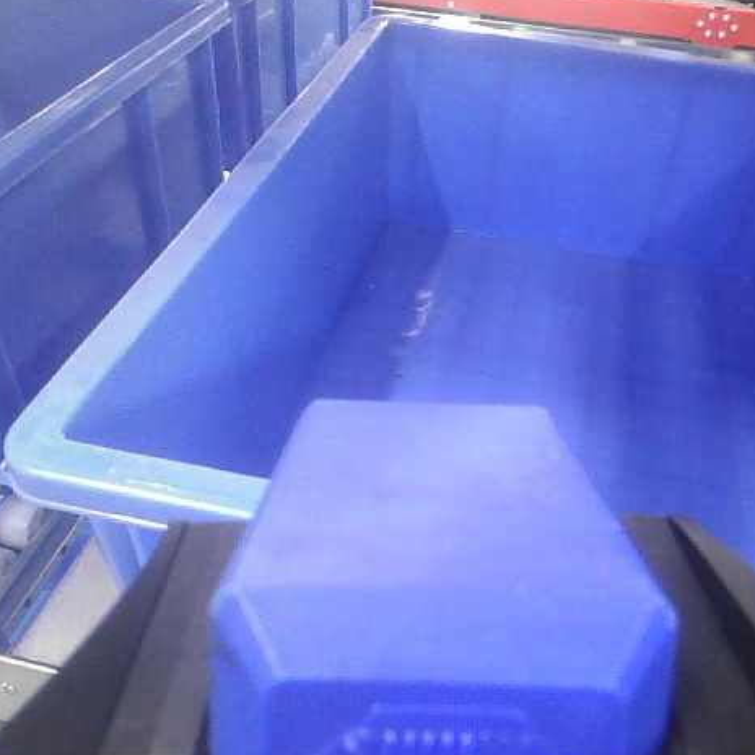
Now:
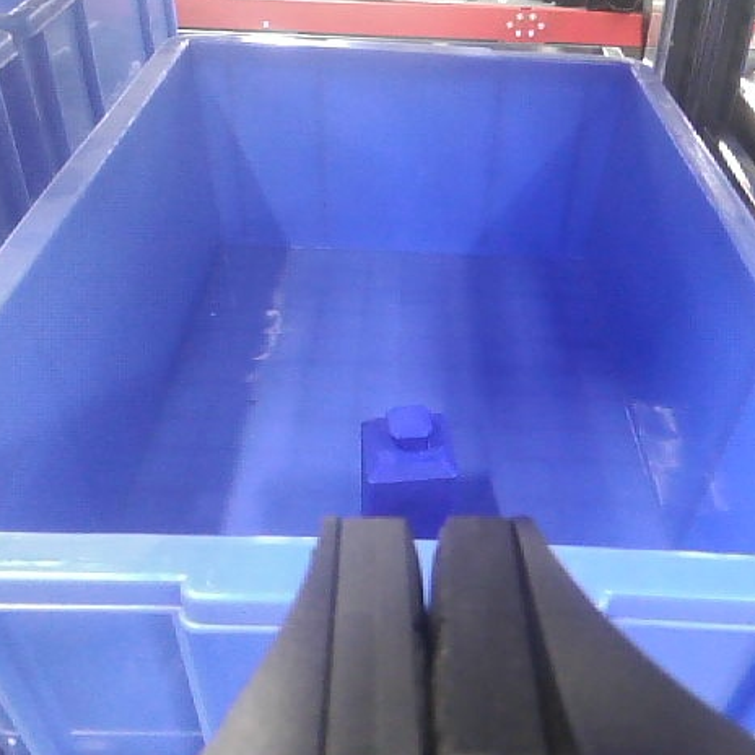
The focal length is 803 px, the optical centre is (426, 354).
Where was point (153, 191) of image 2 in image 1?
[337, 163]
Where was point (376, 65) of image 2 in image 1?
[566, 61]
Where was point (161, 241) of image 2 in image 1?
[337, 212]
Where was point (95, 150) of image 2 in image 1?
[294, 120]
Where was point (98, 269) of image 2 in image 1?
[281, 232]
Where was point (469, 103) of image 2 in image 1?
[655, 107]
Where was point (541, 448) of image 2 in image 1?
[678, 467]
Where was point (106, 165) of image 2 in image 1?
[301, 136]
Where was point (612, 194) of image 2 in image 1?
out of view
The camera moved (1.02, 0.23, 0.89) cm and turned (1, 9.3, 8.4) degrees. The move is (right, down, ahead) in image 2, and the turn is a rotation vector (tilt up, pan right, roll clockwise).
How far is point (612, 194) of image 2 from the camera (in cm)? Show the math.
Match in image 1: out of view, so can't triangulate
Estimated depth ≈ 59.5 cm
